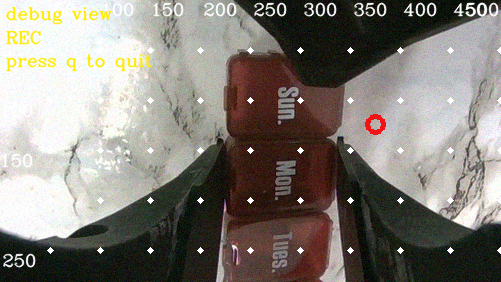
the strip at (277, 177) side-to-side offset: 0.1 cm to the left
